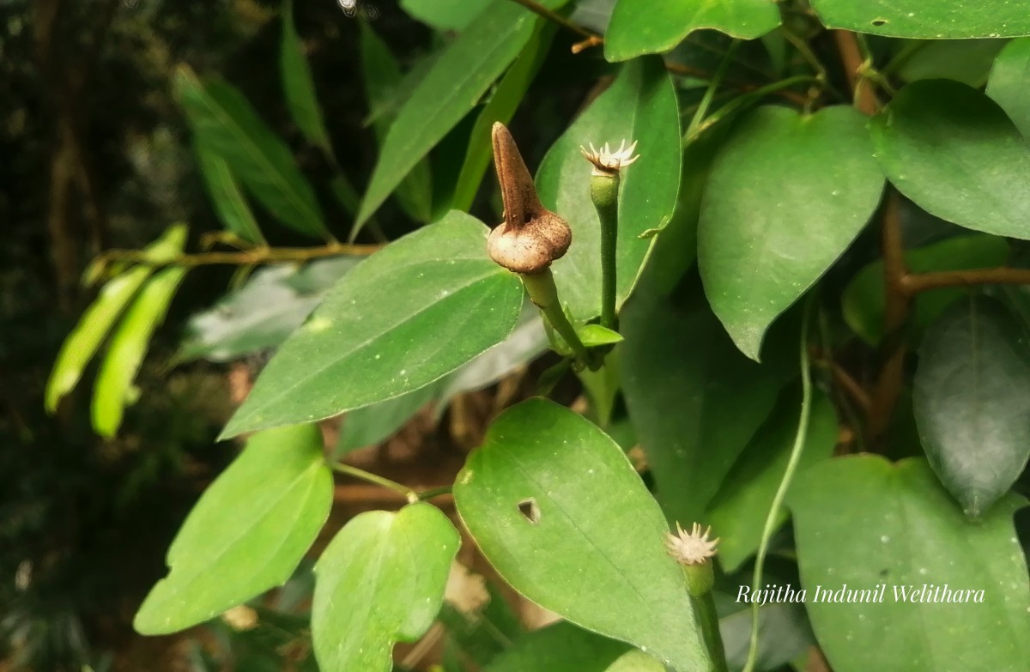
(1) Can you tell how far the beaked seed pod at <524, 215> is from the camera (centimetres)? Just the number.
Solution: 13.3
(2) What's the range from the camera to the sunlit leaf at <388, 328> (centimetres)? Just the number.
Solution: 15.3
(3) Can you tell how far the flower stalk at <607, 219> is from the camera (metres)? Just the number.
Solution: 0.133
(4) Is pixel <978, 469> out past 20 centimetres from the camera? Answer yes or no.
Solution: no
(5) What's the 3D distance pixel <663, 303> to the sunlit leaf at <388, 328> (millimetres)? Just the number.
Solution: 70
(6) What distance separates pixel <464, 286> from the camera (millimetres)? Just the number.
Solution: 155
